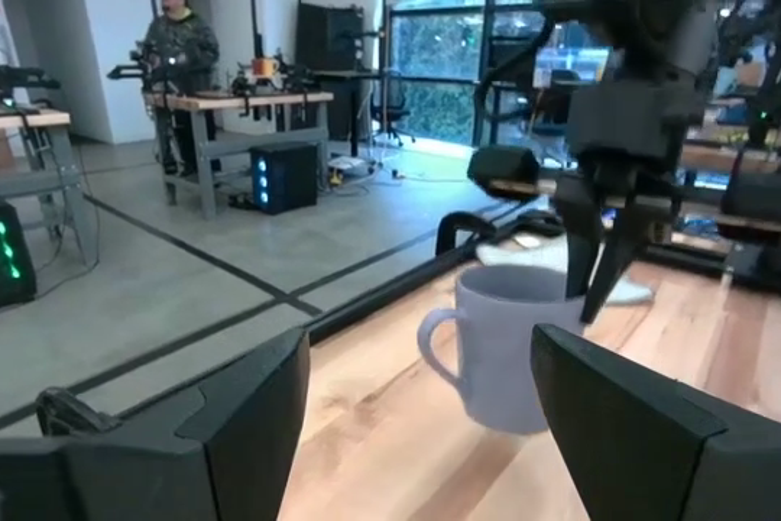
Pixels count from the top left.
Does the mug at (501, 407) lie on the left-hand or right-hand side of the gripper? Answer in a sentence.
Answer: Compared with the jaws, the mug at (501, 407) is off to the right.
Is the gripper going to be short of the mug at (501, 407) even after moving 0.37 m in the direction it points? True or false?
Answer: False.
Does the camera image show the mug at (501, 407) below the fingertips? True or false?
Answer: True.
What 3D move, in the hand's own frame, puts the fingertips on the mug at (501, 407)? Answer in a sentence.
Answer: In gripper coordinates, the offset from the fingertips to the mug at (501, 407) is 0.073 m right, 0.139 m down and 0.163 m forward.
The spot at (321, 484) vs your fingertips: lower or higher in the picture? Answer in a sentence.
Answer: In the picture, the spot at (321, 484) appears lower than the fingertips.
